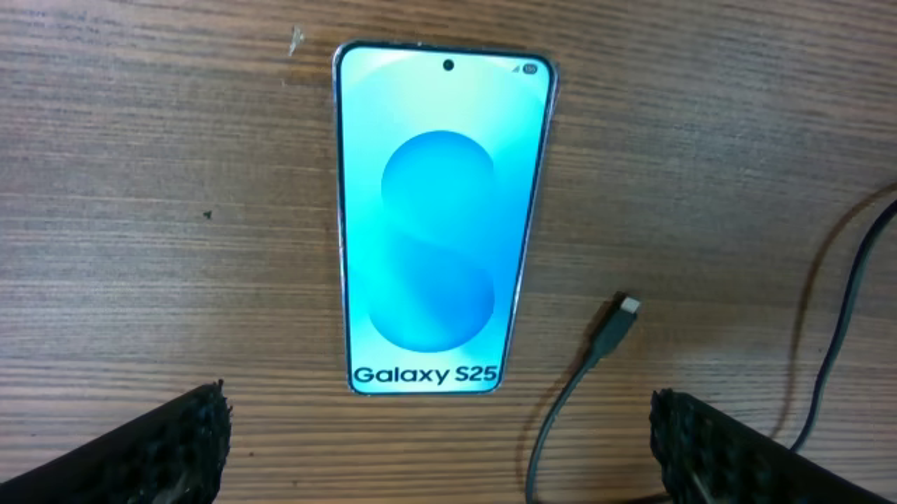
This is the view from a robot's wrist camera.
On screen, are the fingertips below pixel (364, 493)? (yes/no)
no
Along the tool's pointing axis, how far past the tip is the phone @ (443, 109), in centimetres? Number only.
8.3
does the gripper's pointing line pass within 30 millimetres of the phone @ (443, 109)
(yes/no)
no
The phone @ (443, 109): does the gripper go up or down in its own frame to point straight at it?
up
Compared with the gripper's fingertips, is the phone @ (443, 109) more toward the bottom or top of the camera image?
top
